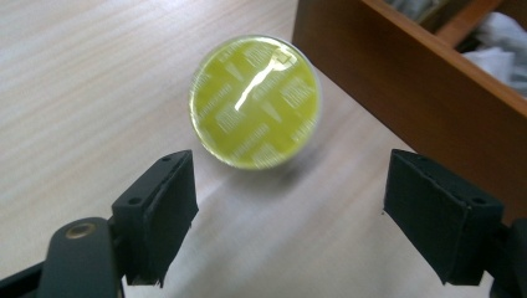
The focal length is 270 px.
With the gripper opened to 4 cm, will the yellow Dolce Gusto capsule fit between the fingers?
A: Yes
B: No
B
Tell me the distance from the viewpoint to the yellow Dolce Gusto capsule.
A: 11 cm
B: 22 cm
A
